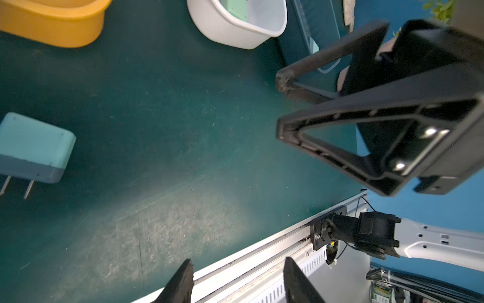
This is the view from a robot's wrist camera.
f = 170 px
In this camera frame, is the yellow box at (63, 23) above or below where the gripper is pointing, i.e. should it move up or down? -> Move the hand up.
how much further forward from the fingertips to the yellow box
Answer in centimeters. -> Close to 9.7 cm.
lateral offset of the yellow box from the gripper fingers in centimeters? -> 13.4 cm left or so.
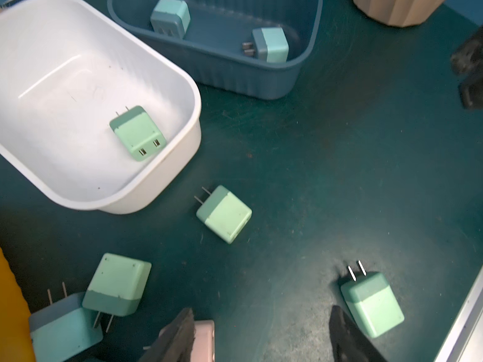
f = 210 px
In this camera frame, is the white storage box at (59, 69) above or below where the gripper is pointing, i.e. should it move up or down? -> Move the hand up.
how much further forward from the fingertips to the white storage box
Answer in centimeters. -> Close to 24.5 cm.
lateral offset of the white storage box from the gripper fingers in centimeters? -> 26.3 cm left or so.
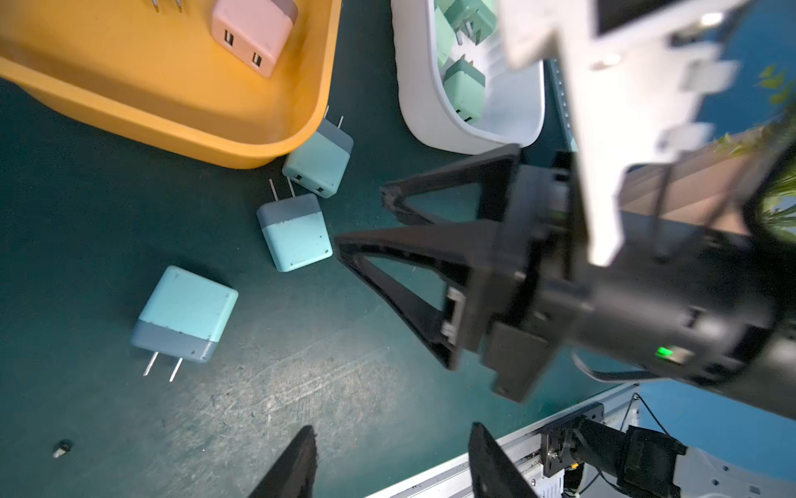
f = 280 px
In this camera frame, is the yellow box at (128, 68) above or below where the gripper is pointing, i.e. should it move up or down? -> Move the hand up.
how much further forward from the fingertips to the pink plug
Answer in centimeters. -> Close to 16.0 cm.
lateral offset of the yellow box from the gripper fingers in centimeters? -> 15.5 cm left or so.
